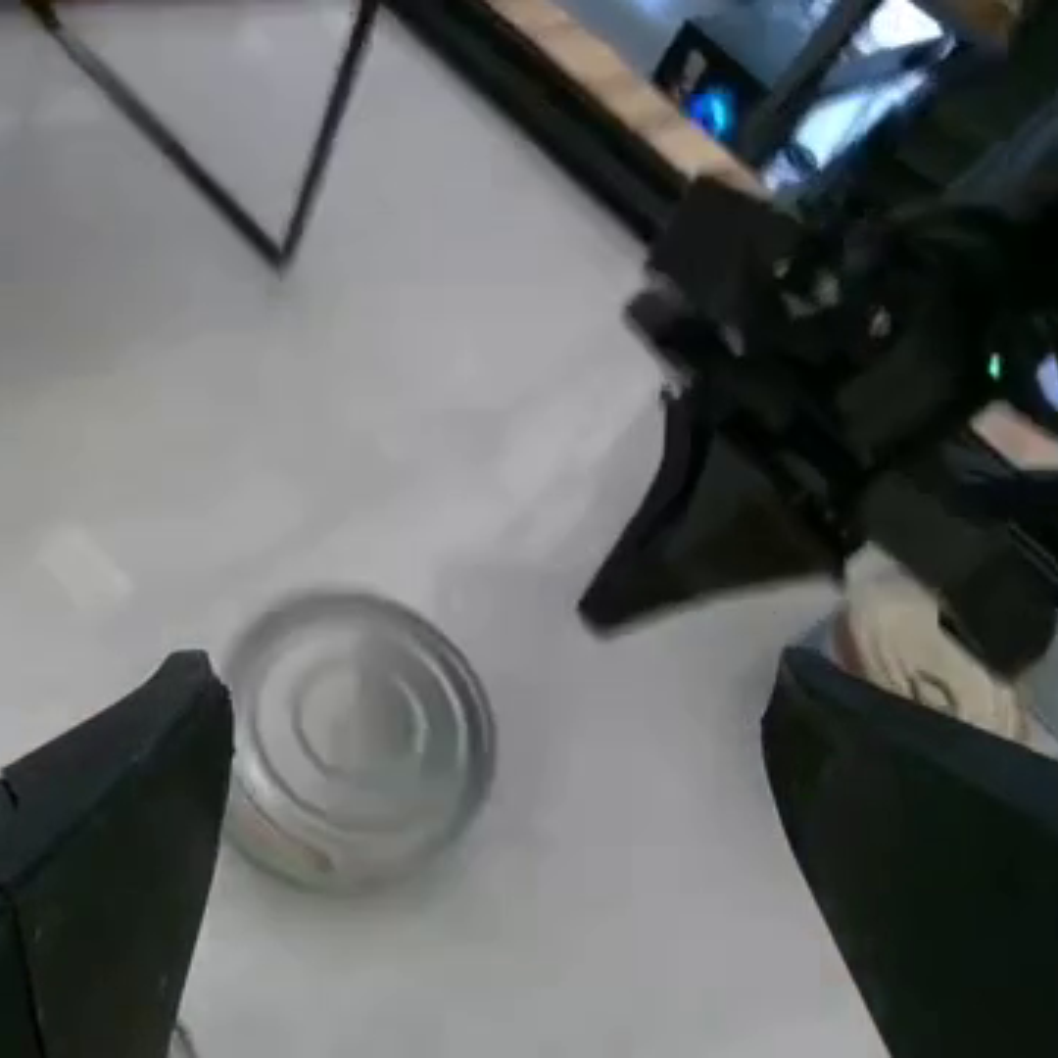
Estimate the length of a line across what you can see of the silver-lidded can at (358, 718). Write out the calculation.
True span ≈ 10.4 cm
Opposite edges: (356, 594), (362, 885)
Span in pixels = √((362 - 356)² + (885 - 594)²) = 291 px
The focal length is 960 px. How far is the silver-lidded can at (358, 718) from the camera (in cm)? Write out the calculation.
Distance from the camera = focal length · true span / span in pixels = 960 · 10.4 / 291 = 34.3 cm
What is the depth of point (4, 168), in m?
0.407
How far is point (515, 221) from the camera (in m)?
0.543
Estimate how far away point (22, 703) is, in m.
0.282
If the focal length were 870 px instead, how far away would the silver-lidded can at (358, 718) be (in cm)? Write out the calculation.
Distance from the camera = focal length · true span / span in pixels = 870 · 10.4 / 291 = 31.1 cm
